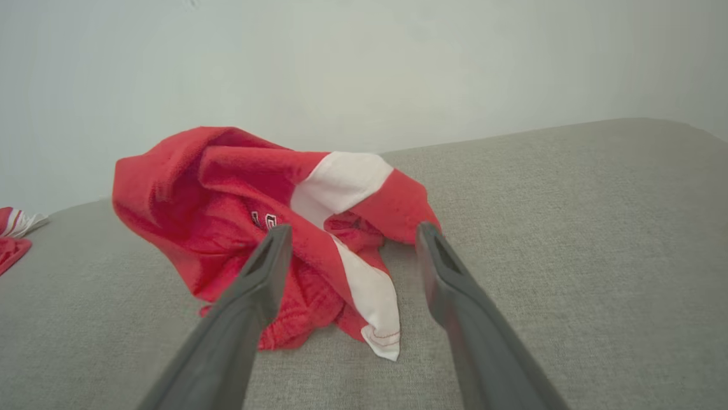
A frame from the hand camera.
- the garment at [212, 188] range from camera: 19.7 cm
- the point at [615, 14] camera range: 45.8 cm
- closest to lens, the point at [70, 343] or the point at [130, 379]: the point at [130, 379]
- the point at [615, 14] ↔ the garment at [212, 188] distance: 60.3 cm
